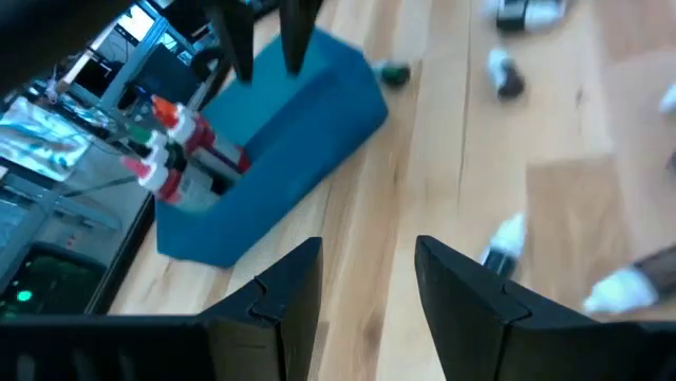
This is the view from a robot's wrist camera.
The hand-frame displacement from the fingertips to the white cap seen at column 623, row 292 is 117 mm to the right, 38 mm down and 32 mm forward.
